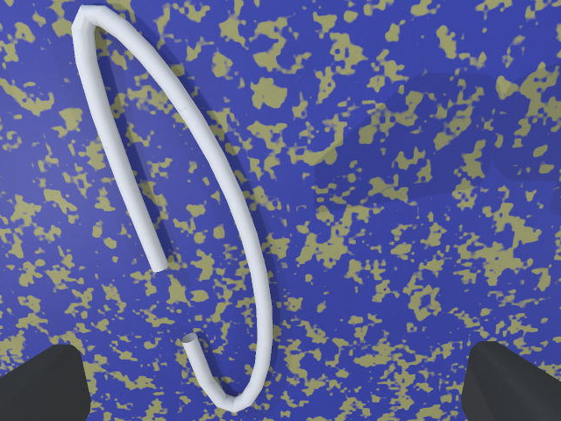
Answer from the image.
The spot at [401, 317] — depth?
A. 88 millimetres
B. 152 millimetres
B
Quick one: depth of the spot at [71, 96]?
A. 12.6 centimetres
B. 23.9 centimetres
A
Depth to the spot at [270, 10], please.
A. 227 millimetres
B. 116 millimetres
B
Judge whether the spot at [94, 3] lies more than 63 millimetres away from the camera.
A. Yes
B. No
A
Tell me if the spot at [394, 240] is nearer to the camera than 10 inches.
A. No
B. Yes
B
